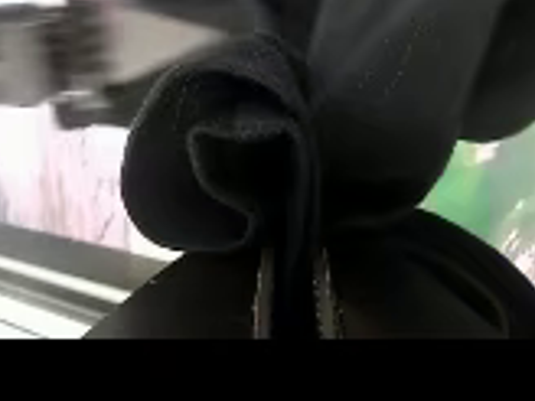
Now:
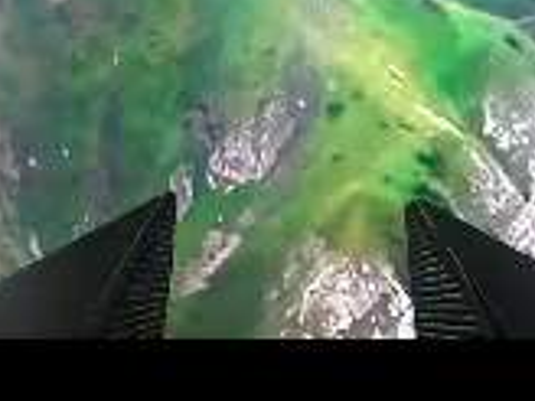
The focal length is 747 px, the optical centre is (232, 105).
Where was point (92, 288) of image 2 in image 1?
on the gripper
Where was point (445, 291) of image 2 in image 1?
on the gripper
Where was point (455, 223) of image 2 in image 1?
on the gripper
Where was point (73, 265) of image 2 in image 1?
on the gripper
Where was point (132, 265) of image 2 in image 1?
on the gripper
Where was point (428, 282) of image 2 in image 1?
on the gripper
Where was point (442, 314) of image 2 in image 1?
on the gripper
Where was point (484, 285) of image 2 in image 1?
on the gripper
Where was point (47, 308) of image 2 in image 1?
on the gripper
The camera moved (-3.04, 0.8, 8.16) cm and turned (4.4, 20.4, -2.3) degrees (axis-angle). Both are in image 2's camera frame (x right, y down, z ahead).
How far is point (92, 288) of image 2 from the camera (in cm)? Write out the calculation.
In image 1: it moves with the camera, so can't triangulate
Depth ~ 11.5 cm
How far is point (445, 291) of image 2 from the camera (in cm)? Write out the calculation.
In image 1: it moves with the camera, so can't triangulate
Depth ~ 13.8 cm
